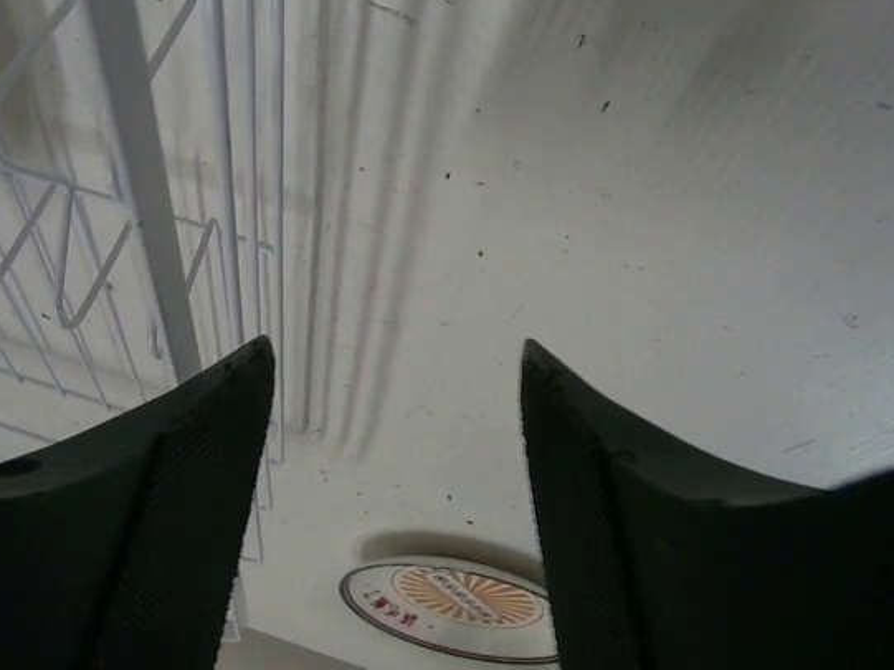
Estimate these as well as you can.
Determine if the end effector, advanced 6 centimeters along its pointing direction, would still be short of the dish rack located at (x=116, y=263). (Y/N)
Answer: Y
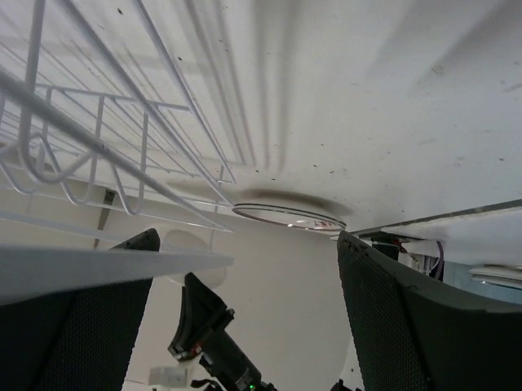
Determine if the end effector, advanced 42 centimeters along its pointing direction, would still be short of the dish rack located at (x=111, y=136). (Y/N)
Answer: N
